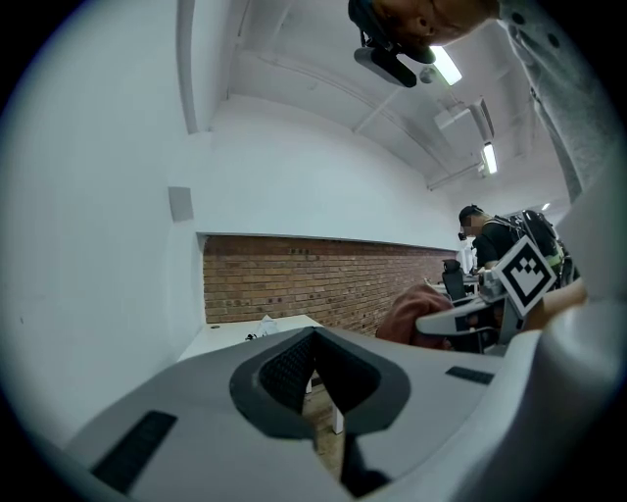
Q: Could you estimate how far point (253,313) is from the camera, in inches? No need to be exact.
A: 44
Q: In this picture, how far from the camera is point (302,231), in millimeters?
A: 1297
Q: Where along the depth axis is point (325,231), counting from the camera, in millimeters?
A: 1404
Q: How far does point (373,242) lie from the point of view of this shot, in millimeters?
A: 1791
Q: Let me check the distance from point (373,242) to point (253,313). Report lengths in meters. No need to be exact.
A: 1.55
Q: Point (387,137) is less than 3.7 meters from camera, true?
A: Yes.
